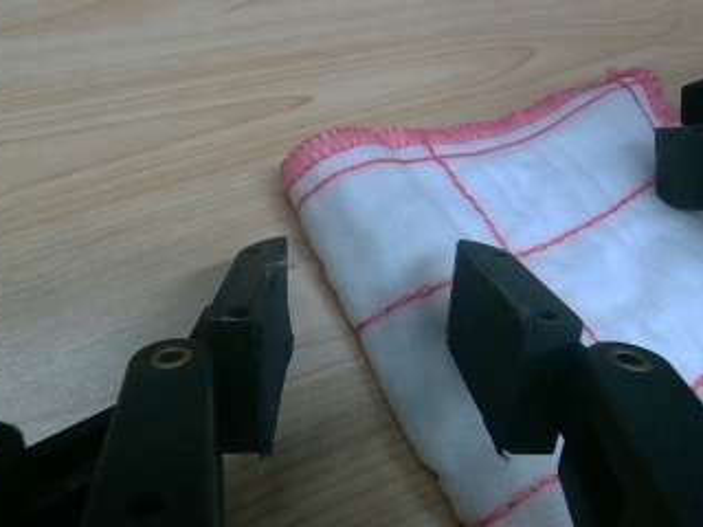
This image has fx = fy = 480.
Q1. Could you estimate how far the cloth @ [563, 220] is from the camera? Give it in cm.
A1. 12.6 cm

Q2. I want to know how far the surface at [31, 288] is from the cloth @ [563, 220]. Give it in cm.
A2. 12.9 cm

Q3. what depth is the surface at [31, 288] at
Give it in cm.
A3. 10.1 cm

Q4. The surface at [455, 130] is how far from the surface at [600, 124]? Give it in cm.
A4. 5.1 cm

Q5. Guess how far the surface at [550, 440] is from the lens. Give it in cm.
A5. 7.3 cm

